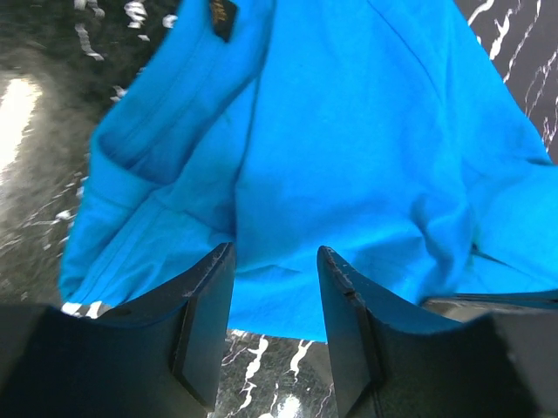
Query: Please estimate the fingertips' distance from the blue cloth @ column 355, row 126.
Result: 9.2 centimeters
